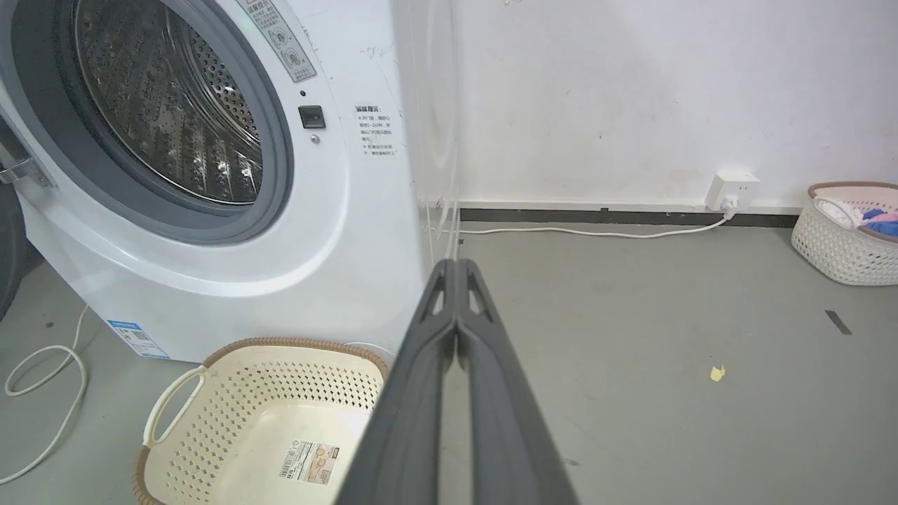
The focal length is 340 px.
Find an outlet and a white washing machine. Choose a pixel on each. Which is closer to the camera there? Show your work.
Outlet: at (734, 183), depth ≈ 81.1 cm
White washing machine: at (232, 125), depth ≈ 61.8 cm
Comparison: 61.8 < 81.1
Closer to the camera: white washing machine
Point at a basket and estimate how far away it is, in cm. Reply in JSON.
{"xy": [257, 442], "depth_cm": 54.6}
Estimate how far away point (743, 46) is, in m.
0.670
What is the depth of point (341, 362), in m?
0.523
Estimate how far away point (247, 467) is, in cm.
51.8
